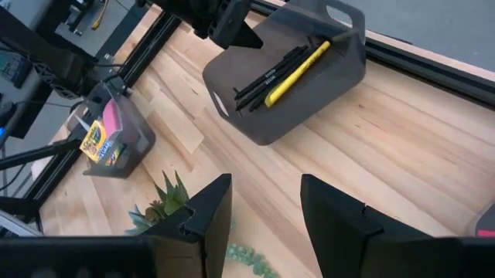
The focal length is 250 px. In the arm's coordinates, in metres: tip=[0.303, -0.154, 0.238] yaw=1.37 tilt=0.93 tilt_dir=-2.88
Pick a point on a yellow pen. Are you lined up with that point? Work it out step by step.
Yellow pen: pixel (297, 75)
Going straight down, the gripper lands at: (357, 231)
Error right in the picture ≈ -0.033 m
Error up in the picture ≈ 0.195 m
Picture right, in the arm's axes = (cos(yaw), sin(yaw)) = (cos(1.37), sin(1.37)) = (0.199, 0.980)
Picture up, in the arm's axes = (-sin(yaw), cos(yaw)) = (-0.980, 0.199)
Move = error right × picture right + error up × picture up = -0.033 × (0.199, 0.980) + 0.195 × (-0.980, 0.199) = (-0.198, 0.006) m
Goal = tip + move = (0.303, -0.154) + (-0.198, 0.006) = (0.105, -0.148) m
Distance to move = √((-0.198)² + 0.006²) = 0.198 m
Lined up (within 0.02 m)? 0.198 ≥ 0.02, so no
